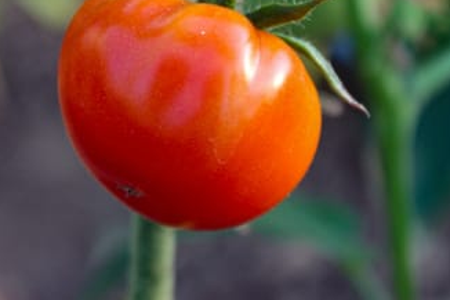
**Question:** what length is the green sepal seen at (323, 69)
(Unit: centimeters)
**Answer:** 2.7

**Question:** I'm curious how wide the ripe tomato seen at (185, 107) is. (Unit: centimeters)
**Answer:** 6.1

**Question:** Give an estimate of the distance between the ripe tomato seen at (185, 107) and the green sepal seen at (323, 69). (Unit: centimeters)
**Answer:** 3.3

